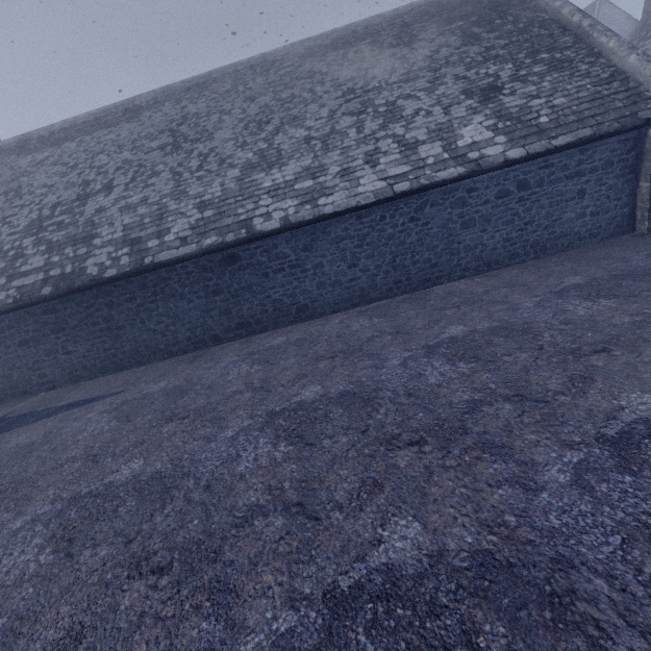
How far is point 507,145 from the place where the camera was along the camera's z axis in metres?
8.97

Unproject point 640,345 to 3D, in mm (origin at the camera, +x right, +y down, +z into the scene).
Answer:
(4708, 296, 5040)

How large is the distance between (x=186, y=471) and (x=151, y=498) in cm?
56

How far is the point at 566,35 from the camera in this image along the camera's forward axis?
1042 centimetres

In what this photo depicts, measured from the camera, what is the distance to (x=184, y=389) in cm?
805

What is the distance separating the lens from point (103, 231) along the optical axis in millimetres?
10284

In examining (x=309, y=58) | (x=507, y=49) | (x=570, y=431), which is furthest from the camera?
(x=309, y=58)

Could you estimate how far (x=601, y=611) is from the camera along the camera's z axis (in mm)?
2436

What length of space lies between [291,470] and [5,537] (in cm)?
439

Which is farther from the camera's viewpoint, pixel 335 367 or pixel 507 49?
pixel 507 49

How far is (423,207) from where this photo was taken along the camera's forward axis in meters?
9.24

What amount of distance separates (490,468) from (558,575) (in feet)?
3.77

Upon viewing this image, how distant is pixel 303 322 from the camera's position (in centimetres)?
1026

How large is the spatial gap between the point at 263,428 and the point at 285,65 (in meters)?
13.6

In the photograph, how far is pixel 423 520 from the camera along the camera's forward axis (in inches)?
135

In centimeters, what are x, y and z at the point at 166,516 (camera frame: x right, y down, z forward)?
(-212, 253, 441)

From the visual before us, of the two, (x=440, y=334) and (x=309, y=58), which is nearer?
(x=440, y=334)

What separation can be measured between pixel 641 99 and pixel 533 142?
9.93ft

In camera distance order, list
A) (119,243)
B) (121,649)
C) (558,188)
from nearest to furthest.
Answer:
(121,649)
(558,188)
(119,243)

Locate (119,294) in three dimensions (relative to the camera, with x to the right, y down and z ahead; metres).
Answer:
(-6.09, -0.92, 9.77)

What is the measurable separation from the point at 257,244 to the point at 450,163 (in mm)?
5715

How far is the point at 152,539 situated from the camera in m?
4.13

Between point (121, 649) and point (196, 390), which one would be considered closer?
point (121, 649)
